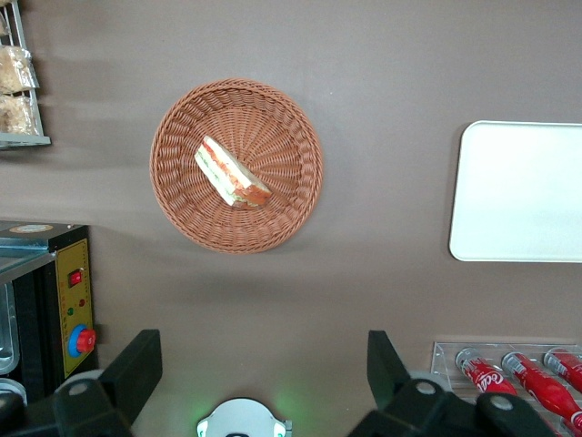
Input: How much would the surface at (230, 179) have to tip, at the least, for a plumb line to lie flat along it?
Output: 45°.
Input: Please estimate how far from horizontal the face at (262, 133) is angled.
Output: 1°.
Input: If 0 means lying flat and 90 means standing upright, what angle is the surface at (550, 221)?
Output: 0°.
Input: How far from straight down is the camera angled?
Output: 11°.
